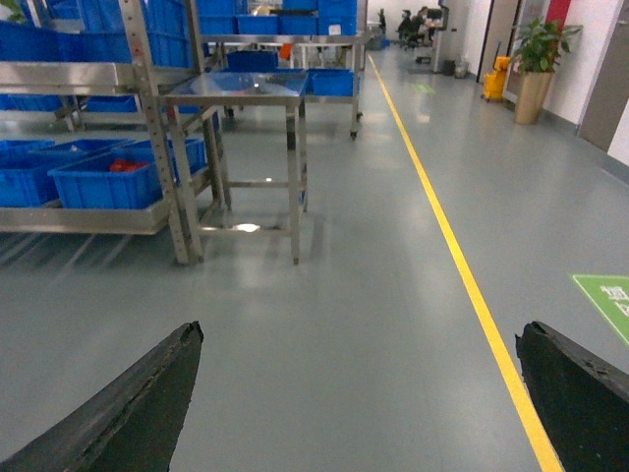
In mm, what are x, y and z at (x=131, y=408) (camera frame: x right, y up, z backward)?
(-33, -29, -69)

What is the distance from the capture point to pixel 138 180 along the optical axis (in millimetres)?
1588

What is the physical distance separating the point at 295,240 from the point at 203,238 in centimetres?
59.2

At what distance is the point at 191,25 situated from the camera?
1897 millimetres

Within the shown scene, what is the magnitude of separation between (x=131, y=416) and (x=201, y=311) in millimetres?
1625

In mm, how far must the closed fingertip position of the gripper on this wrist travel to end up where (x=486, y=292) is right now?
1780

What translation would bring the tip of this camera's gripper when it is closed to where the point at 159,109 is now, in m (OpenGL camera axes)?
(-0.630, 0.544, -1.423)

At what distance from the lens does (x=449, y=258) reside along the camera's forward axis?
1.959m

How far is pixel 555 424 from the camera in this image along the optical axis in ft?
0.284

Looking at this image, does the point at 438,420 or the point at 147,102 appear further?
the point at 147,102

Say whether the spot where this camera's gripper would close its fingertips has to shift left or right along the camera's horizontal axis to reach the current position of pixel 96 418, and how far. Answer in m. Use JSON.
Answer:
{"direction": "left", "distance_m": 0.047}

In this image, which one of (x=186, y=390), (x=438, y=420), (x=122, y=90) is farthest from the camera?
(x=122, y=90)

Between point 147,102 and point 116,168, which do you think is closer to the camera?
point 147,102

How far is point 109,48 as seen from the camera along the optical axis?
1.725 metres

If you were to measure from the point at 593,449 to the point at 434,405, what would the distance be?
1275 millimetres

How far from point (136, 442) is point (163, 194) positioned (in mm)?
1750

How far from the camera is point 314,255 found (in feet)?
6.483

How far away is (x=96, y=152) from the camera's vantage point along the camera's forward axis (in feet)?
6.569

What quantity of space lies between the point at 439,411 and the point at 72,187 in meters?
1.593

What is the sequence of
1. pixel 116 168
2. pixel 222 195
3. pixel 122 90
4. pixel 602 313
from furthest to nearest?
1. pixel 222 195
2. pixel 116 168
3. pixel 602 313
4. pixel 122 90

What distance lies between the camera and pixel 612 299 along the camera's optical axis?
1689mm

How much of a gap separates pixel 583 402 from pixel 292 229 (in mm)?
1731

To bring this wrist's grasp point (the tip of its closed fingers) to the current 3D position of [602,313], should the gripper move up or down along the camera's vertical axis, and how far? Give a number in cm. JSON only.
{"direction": "down", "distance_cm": 26.0}

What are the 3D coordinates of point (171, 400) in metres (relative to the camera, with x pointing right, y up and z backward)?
(-0.031, -0.033, -0.083)

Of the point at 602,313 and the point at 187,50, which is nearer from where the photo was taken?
the point at 602,313

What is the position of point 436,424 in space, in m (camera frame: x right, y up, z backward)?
(0.346, -0.535, -1.168)

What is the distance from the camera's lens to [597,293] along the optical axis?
1722 millimetres
